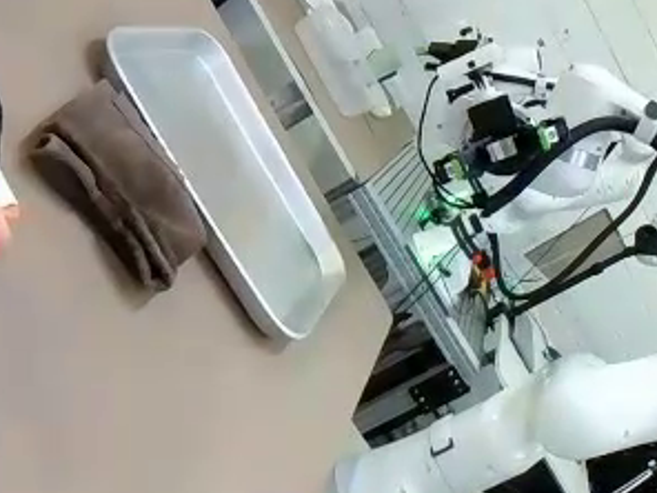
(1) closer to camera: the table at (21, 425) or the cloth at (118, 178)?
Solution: The table is nearer the lens.
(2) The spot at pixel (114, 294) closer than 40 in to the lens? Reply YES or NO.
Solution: YES.
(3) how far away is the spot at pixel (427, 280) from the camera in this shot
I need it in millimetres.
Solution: Roughly 2118 mm.
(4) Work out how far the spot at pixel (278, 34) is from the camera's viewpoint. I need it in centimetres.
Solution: I'd say 211.0 cm.
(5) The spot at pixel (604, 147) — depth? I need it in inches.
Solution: It's roughly 39.3 in from the lens.
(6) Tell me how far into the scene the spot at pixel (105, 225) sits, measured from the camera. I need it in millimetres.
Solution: Approximately 635 mm.
